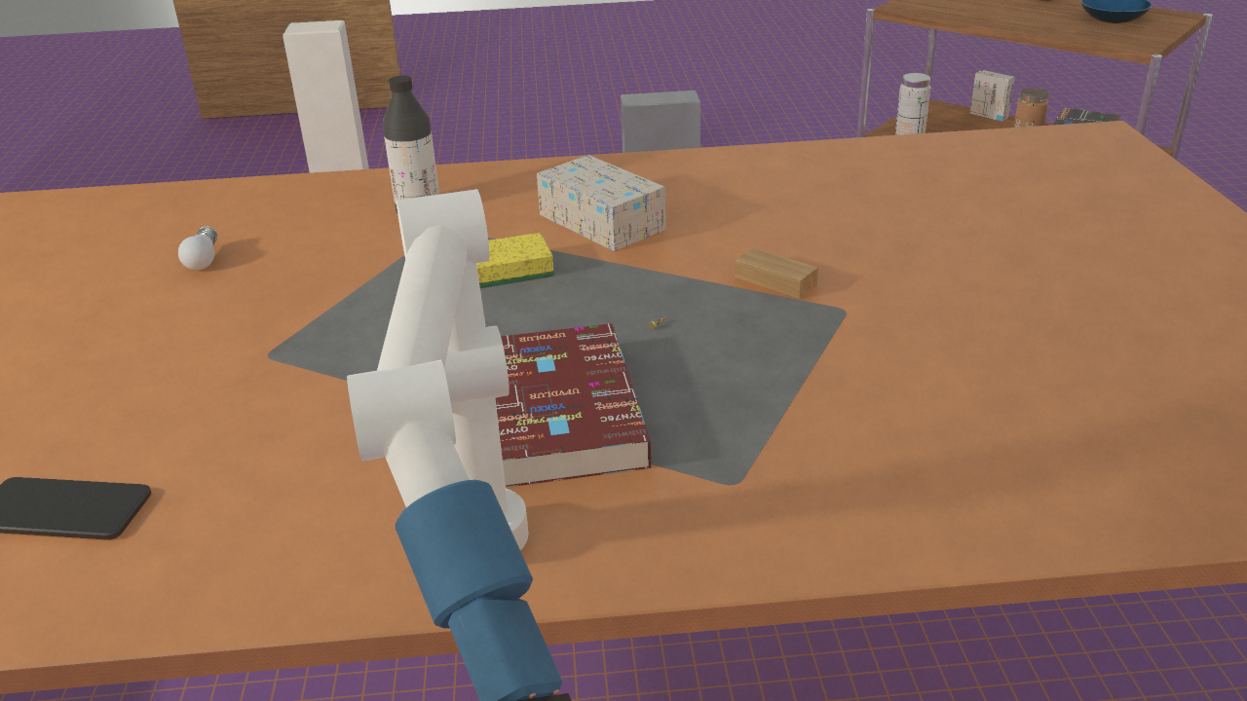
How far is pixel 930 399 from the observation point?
1129 mm

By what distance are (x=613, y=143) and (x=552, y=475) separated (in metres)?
2.993

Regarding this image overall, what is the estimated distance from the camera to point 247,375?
121.0cm

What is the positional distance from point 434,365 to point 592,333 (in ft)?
1.604

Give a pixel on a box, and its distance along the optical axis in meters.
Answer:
[602,202], 1.414 meters

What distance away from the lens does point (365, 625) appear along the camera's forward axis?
88.8 centimetres

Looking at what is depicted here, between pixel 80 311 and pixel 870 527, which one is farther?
pixel 80 311

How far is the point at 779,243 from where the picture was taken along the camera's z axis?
4.714 feet

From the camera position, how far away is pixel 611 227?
4.650 feet

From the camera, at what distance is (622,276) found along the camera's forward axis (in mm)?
1375

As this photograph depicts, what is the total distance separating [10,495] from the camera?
3.388 ft

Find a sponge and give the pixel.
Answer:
(515, 261)

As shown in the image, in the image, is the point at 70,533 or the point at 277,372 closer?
the point at 70,533

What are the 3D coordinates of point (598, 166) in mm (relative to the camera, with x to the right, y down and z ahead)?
(-34, -252, 1515)

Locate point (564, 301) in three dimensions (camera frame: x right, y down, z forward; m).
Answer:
(-0.070, -0.059, 1.326)

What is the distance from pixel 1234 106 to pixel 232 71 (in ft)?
12.107

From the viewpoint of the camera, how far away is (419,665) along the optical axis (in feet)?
6.223

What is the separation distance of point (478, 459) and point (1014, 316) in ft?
2.238

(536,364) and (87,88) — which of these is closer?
(536,364)
